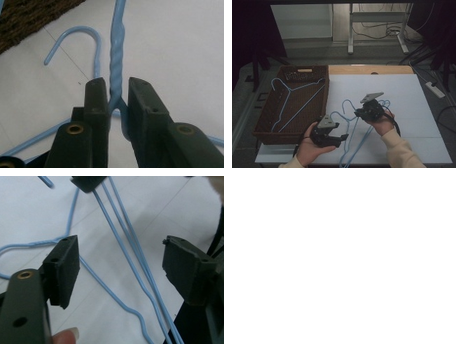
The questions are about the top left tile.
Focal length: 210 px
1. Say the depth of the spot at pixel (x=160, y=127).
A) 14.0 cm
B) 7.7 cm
B
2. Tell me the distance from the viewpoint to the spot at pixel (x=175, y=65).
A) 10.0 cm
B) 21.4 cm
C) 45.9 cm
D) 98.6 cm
B
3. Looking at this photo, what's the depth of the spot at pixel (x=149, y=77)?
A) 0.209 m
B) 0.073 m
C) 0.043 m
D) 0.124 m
A
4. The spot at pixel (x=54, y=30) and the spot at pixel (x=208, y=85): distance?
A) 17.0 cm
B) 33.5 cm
A
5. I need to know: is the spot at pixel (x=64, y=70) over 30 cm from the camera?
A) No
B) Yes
A
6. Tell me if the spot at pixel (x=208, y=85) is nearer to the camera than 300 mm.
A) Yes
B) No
A
